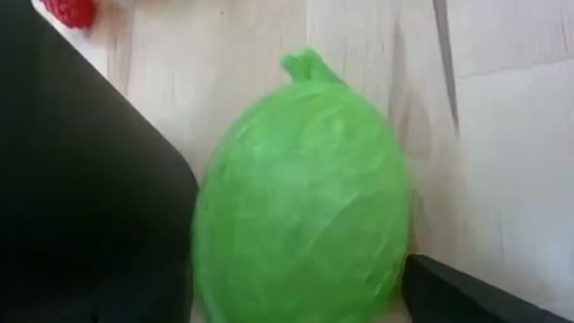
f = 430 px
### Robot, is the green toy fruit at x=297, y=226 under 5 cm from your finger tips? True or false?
True

